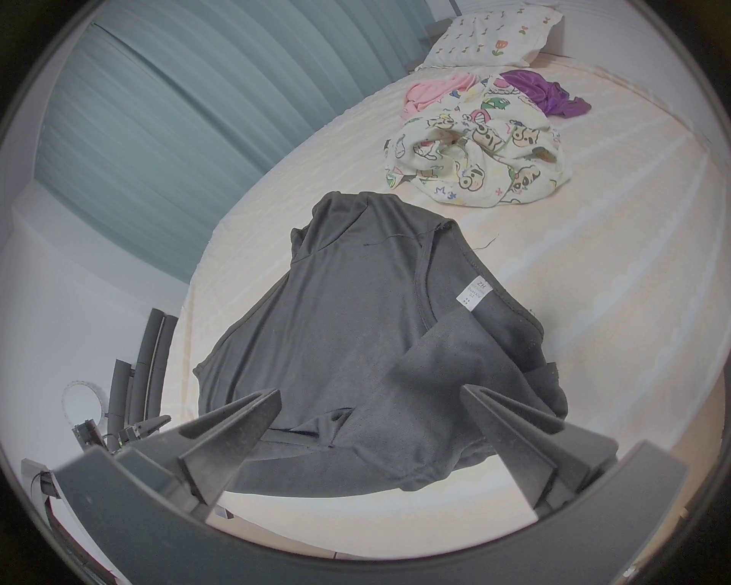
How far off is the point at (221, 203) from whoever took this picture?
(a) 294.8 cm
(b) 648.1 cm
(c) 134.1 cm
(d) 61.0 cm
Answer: c
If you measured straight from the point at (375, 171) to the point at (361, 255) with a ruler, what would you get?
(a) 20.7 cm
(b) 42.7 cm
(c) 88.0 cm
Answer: a
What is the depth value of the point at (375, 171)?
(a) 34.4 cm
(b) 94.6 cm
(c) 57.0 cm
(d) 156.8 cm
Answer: a
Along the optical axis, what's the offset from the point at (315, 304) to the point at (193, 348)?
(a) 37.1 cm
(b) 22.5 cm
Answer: b
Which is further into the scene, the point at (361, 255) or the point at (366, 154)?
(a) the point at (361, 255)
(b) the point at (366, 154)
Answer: b
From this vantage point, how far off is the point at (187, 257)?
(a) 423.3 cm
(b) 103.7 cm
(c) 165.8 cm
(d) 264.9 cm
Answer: c
